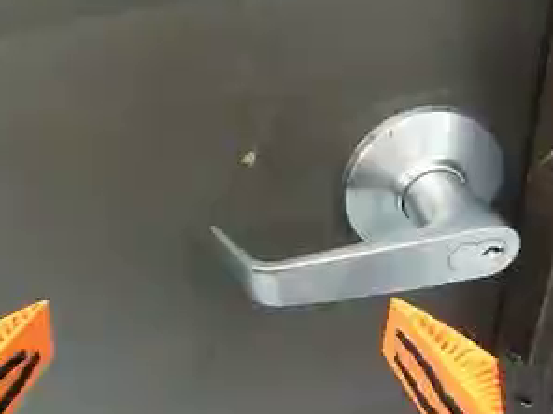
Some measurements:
Q: Which sits further from the lens, the silver handle at <391, 263> or the spot at pixel <419, 191>? Reply in plain English.
A: The spot at pixel <419, 191> lies farther out.
Q: Looking at this photo, would you say the spot at pixel <232, 372> is nearer to the camera than the spot at pixel <51, 38>? Reply YES or NO.
A: NO
Q: depth from camera for the spot at pixel <411, 323>
A rough figure will do. Reply in plain English.
A: Estimated at 17 centimeters.
Q: How much distance separates the camera from the spot at pixel <210, 241>? A rough figure will do. Reply in plain English.
A: About 26 centimeters from the camera.
Q: Measure the straight-line distance from the spot at pixel <411, 323> to the silver handle at <391, 263>. A rough figure will do. Reply in plain English.
A: Looks like 4 centimeters.
